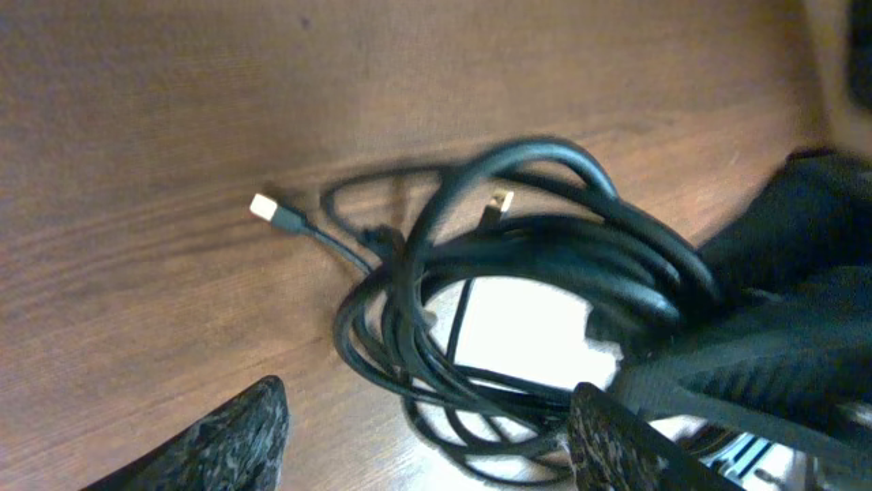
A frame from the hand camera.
the small gold-tipped plug at <266, 209> sideways correction: 102mm to the left
gripper advance to level with the small gold-tipped plug at <266, 209>: 176mm
